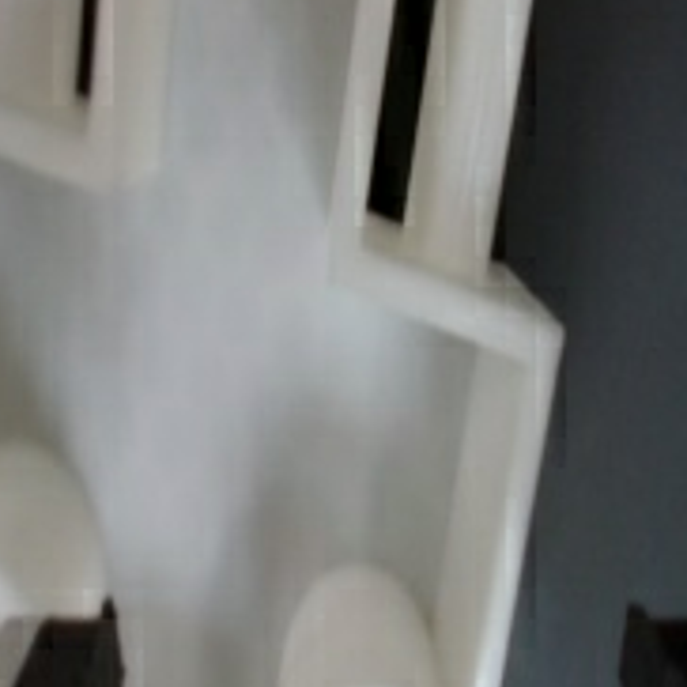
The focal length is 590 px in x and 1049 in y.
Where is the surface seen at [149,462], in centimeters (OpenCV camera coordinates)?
(-3.8, 1.3, 11.6)

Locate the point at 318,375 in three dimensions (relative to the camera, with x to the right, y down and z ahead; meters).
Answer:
(-0.005, 0.004, 0.116)

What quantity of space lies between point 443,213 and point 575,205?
35 mm

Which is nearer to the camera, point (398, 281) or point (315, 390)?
point (398, 281)

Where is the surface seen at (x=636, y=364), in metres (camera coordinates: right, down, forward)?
(0.059, 0.002, 0.121)

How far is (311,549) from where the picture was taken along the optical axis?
121mm

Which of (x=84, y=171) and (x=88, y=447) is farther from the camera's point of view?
(x=88, y=447)

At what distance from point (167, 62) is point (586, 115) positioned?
7.8 cm

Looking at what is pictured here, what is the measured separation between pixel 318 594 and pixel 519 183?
60 millimetres

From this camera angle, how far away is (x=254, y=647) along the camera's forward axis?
0.123m

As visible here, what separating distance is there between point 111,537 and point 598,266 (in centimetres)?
10.1

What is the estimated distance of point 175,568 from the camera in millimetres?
120

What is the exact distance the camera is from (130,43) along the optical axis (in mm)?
87

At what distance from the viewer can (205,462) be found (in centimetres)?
11.7

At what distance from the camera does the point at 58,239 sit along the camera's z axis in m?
0.110

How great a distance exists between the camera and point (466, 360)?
0.116m

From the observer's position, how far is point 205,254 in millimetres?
112

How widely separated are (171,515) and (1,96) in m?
0.053

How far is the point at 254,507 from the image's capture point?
11.9 centimetres

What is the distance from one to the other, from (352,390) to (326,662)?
0.029 metres
